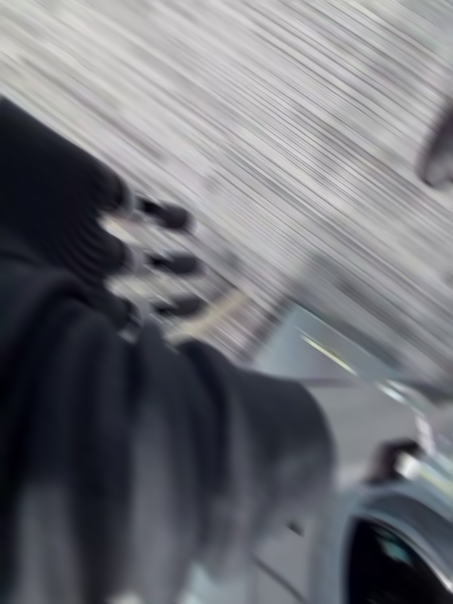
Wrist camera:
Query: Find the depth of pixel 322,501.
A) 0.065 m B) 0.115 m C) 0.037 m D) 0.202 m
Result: A)
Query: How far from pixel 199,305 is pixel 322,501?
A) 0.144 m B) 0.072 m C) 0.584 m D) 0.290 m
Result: A)
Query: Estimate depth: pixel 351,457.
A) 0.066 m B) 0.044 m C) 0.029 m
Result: A)
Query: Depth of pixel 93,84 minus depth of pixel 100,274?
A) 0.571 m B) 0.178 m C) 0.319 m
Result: A)
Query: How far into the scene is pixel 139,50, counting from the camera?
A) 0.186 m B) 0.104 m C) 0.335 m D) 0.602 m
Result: D)
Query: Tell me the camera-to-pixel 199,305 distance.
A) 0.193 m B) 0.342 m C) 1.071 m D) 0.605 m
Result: A)
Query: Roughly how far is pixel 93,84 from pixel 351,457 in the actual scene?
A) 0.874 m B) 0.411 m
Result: A)
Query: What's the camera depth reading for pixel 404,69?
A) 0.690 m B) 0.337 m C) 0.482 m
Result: C)
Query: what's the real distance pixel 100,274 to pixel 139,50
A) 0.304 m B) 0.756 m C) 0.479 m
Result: B)
